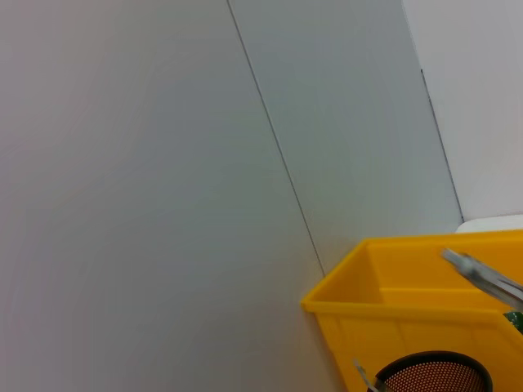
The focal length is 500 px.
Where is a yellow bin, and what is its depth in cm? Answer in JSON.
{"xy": [384, 316], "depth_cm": 42.7}
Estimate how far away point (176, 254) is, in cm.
37.4
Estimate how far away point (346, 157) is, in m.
0.576
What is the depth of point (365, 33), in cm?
64.3
